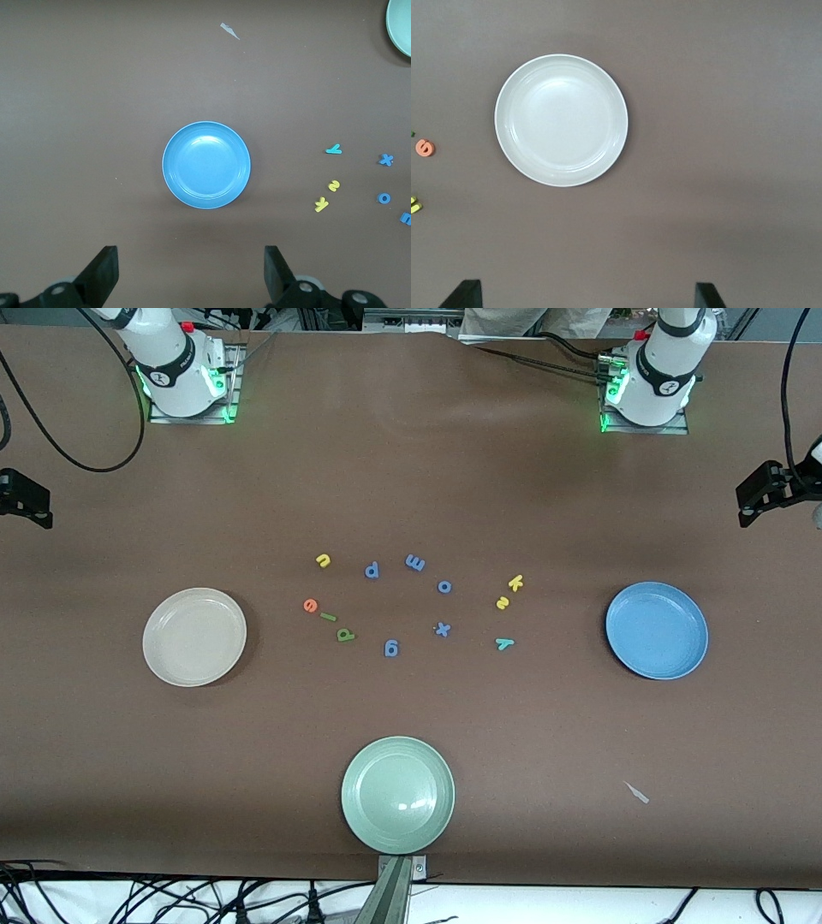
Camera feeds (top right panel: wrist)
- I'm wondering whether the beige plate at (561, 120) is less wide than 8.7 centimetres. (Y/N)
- N
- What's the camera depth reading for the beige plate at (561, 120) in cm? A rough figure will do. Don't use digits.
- fifty-six centimetres
